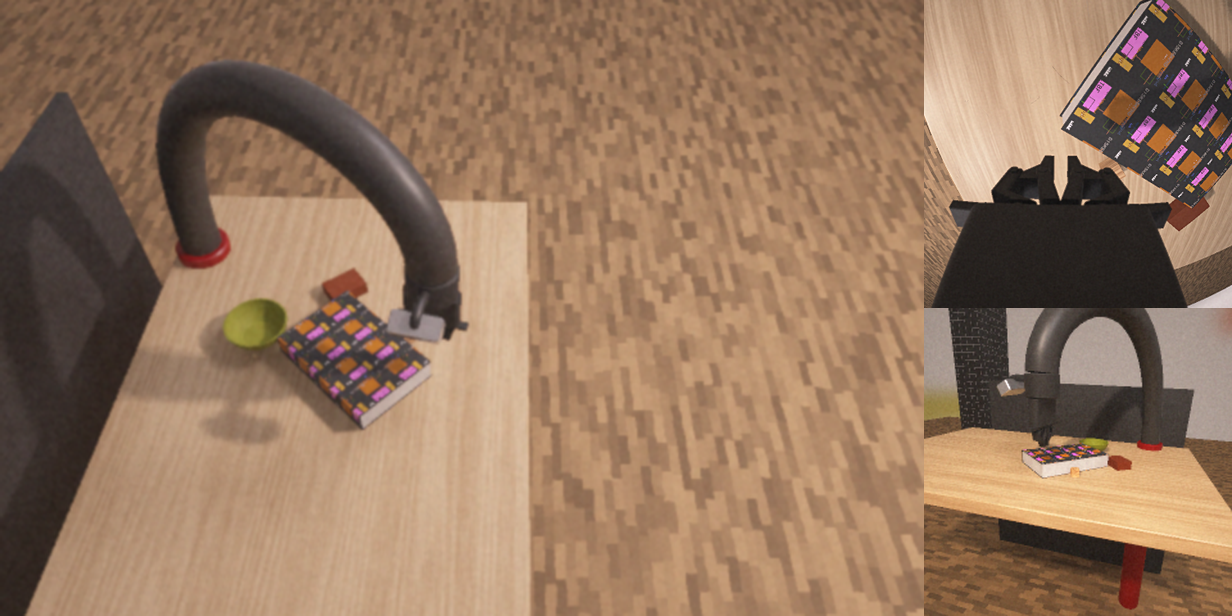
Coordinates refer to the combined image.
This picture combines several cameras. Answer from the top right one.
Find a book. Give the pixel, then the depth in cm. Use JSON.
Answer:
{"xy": [1162, 105], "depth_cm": 16.2}

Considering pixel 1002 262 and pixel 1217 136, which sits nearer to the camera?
pixel 1002 262

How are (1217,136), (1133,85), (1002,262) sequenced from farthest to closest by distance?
(1217,136) > (1133,85) > (1002,262)

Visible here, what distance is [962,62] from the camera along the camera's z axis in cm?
15.5

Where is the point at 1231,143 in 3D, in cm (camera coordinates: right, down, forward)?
(17.5, -1.2, 19.1)

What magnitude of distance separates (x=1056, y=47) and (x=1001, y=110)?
77 millimetres

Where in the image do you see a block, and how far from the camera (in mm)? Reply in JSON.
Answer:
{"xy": [1185, 213], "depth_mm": 254}

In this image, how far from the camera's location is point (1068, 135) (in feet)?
0.669

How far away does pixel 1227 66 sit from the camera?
0.182 metres

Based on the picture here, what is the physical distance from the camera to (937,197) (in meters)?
1.094

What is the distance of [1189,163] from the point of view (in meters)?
0.196

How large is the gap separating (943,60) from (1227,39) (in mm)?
299

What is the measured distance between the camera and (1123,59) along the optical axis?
141 millimetres

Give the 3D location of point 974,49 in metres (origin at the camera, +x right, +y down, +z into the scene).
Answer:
(-0.090, -0.093, 0.152)

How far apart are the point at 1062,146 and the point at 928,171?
117.2 centimetres

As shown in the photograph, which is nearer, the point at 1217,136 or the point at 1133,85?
the point at 1133,85

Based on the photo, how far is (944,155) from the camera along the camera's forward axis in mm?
197

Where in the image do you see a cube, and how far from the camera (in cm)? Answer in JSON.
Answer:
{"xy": [1114, 166], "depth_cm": 20.5}

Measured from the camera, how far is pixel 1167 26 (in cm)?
13.0

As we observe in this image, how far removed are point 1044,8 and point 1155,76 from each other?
108mm
